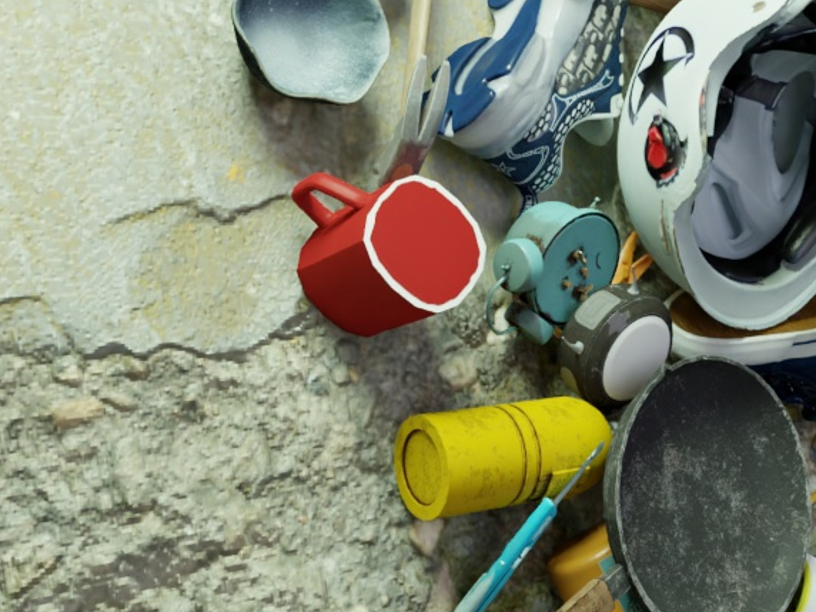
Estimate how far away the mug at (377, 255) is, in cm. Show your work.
Edge pixels: (298, 258), (486, 258)
Actual size ≈ 12.2 cm
Size in pixels = 486 - 298 = 188 px
Focal length ≈ 1310 px
Depth = focal length × actual size / size in pixels = 1310 × 12.2 / 188 = 85.0 cm
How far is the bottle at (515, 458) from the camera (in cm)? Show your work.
Edge pixels: (394, 472), (611, 438)
Actual size ≈ 15.1 cm
Size in pixels = √((611 - 394)² + (472 - 438)²) = 220 px
Depth = focal length × actual size / size in pixels = 1310 × 15.1 / 220 = 89.9 cm
